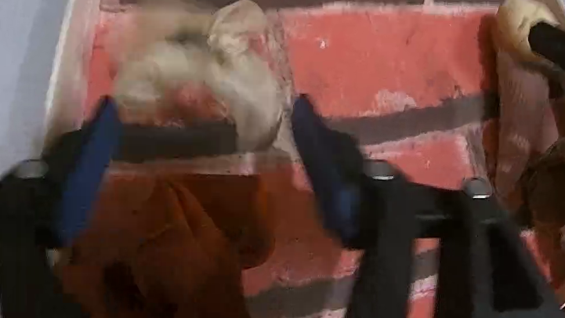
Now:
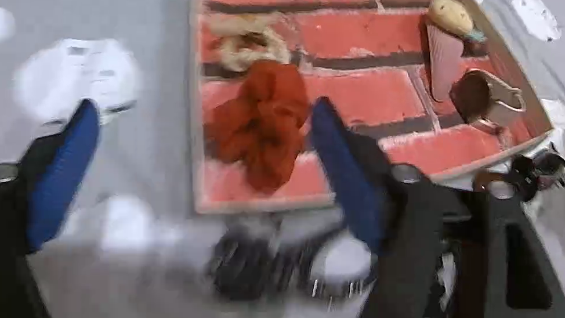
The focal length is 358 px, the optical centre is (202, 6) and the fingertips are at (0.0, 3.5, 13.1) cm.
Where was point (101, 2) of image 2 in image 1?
out of view
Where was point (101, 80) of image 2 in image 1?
out of view
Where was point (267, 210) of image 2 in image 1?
out of view
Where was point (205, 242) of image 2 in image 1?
out of view
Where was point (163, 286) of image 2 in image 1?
out of view
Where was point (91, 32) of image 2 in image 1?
out of view
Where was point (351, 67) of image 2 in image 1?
[376, 138]
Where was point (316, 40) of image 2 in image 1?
[318, 73]
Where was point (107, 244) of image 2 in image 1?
out of view
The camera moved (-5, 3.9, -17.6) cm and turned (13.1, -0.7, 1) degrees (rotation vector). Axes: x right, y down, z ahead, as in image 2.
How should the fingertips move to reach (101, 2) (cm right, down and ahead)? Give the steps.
Same point in image 1: out of view, so can't triangulate
Depth by eye ~ 37.3 cm
Right of the camera ~ -10.8 cm
Down from the camera ~ -0.4 cm
Offset = (right, down, depth) - fingertips = (-10.8, -0.4, 37.3) - (0.0, 3.5, 13.1) = (-10.8, -3.9, 24.2) cm
Between the fingers? no
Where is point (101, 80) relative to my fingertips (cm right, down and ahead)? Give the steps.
Same point in image 1: out of view, so can't triangulate
Depth by eye ~ 29.4 cm
Right of the camera ~ -8.7 cm
Down from the camera ~ 6.3 cm
Offset = (right, down, depth) - fingertips = (-8.7, 6.3, 29.4) - (0.0, 3.5, 13.1) = (-8.7, 2.8, 16.3) cm
Between the fingers? no
